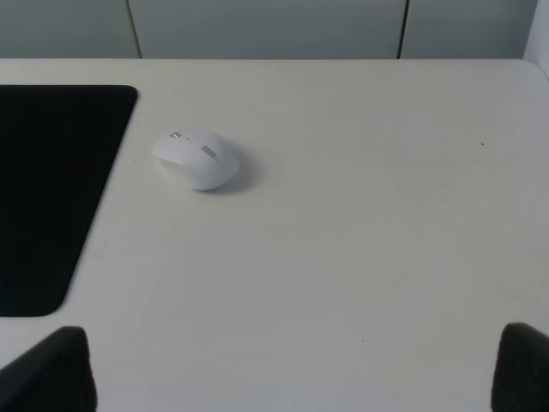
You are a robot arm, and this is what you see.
[request] Set the gripper width for the mouse at (197, 152): how wide is it in cm?
[reply] 5.2 cm
[request] I'd like the distance from the camera to the mouse at (197, 152). [cm]
[reply] 50.1 cm
[request] From end to end, how long is the mouse at (197, 152) in cm?
[reply] 7.9 cm
